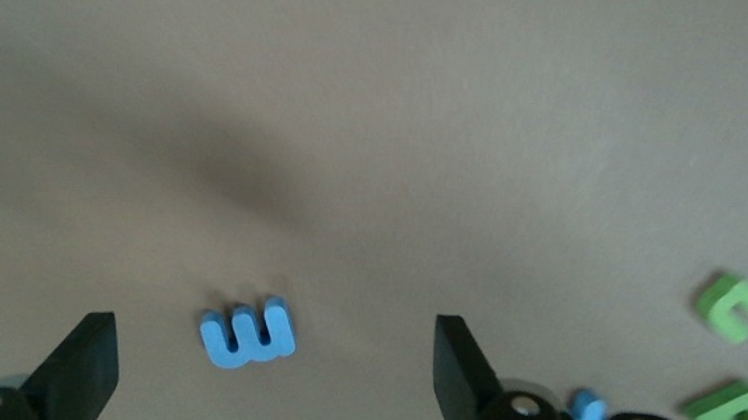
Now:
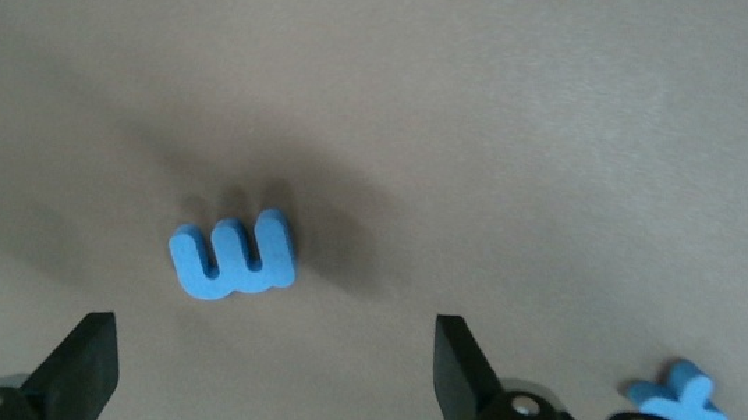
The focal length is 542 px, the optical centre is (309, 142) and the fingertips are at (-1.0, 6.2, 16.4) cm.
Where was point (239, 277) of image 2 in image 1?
[253, 349]
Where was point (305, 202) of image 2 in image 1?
[301, 290]
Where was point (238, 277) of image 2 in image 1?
[253, 350]
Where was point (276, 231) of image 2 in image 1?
[280, 314]
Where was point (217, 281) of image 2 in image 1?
[237, 354]
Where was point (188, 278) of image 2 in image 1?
[215, 353]
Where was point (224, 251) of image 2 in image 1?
[242, 330]
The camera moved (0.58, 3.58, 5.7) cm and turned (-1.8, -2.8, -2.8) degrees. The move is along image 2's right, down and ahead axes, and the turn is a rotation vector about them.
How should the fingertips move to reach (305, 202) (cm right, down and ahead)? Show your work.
In image 1: (301, 290)
Lens distortion: small
Without the rotation = (301, 290) rotated by (1.8, 2.8, 2.8) degrees = (321, 272)
Disparity in y = 272 − 202 = 70 px
Pixels from centre = 272 − 142 = 130 px
Depth = (focal length × move down − pixels from centre × move ahead) / disparity = (542 × 3.58 − 130 × 5.7) / 70 = (1940.36 − 741) / 70 = 1199.36 / 70 = 17.1 cm
Right of the camera = (x − centre x) × depth / focal length = (305 − 309) × 17.1 / 542 = -0.1 cm
Down from the camera = (y − centre y) × depth / focal length = (202 − 142) × 17.1 / 542 = 1.9 cm
From the fingertips = (right, down, depth) − fingertips = (-0.1, 1.9, 17.1) − (-1.0, 6.2, 16.4) = (0.9, -4.3, 0.7) cm
Between the fingers? no
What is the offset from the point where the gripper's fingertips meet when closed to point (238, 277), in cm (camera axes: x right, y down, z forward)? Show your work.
In image 1: (253, 350)
Lens distortion: small
Without the rotation = (253, 350) rotated by (1.8, 2.8, 2.8) degrees = (271, 328)
Disparity in y = 328 − 277 = 51 px
Pixels from centre = 328 − 142 = 186 px
Depth = (focal length × move down − pixels from centre × move ahead) / disparity = (542 × 3.58 − 186 × 5.7) / 51 = (1940.36 − 1060.2) / 51 = 880.16 / 51 = 17.3 cm
Right of the camera = (x − centre x) × depth / focal length = (238 − 309) × 17.3 / 542 = -2.3 cm
Down from the camera = (y − centre y) × depth / focal length = (277 − 142) × 17.3 / 542 = 4.3 cm
From the fingertips = (right, down, depth) − fingertips = (-2.3, 4.3, 17.3) − (-1.0, 6.2, 16.4) = (-1.3, -1.9, 0.9) cm
Between the fingers? no
